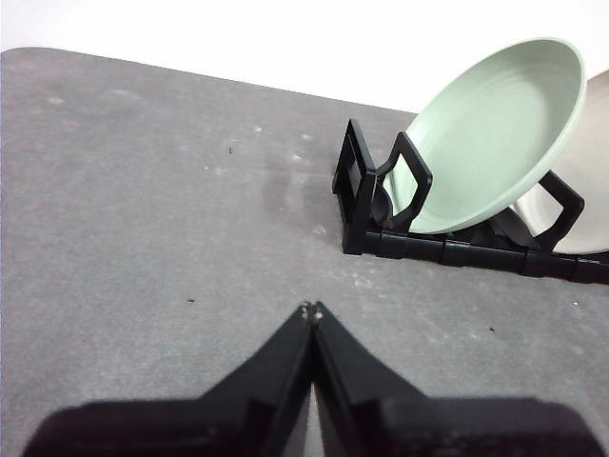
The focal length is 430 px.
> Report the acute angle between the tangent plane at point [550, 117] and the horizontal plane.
~68 degrees.
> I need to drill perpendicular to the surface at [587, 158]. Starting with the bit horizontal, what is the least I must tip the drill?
~26 degrees.
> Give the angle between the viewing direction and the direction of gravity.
~57 degrees.
